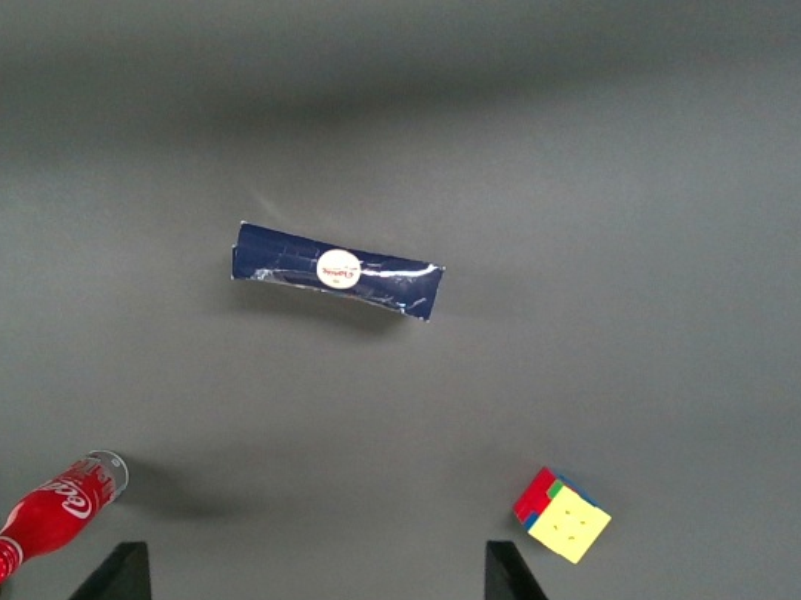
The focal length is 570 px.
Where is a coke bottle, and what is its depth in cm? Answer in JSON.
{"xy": [55, 511], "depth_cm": 45.7}
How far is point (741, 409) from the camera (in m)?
0.57
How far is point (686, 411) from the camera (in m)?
0.57
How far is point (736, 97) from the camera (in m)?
0.53
